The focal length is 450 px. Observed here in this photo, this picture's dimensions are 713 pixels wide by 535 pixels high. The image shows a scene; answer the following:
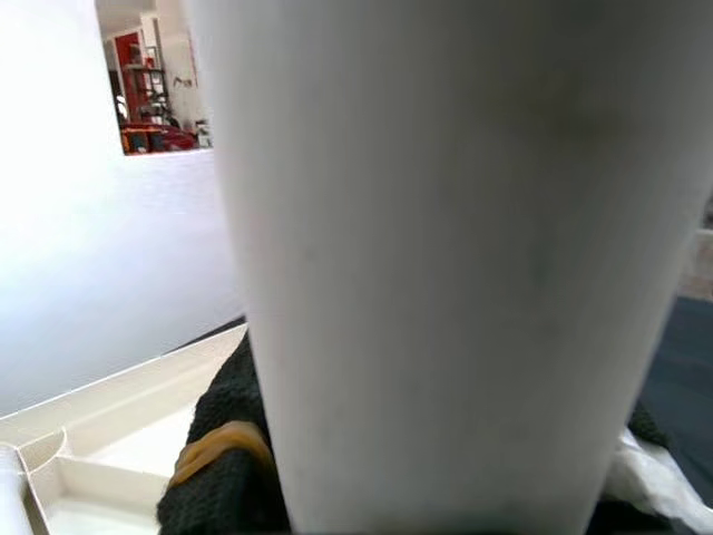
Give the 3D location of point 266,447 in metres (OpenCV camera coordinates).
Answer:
(-0.013, 0.028, 0.067)

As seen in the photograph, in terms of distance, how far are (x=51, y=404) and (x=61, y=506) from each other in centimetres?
10.5

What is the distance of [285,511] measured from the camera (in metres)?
0.068

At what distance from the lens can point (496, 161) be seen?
0.043 m

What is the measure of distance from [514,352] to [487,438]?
13 millimetres

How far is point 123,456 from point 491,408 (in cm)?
38.4

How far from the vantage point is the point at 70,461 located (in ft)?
1.106

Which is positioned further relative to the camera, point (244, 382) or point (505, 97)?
point (244, 382)

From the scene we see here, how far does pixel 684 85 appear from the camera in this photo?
0.138ft

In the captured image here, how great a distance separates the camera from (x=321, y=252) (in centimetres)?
5.0

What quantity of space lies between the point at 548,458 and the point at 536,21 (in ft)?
0.173

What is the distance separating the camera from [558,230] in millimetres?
46

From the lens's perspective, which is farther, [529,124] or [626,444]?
[626,444]

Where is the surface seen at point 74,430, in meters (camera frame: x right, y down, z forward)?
(-0.220, 0.131, 0.350)

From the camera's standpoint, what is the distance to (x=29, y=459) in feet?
1.080

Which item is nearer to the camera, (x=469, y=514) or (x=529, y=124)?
(x=529, y=124)

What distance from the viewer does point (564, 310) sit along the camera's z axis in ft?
0.163

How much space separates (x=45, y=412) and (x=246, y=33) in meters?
0.431

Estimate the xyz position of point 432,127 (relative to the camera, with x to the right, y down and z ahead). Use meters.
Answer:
(0.007, -0.013, 0.043)

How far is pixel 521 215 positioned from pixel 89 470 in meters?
0.394

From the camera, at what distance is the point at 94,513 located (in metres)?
0.302
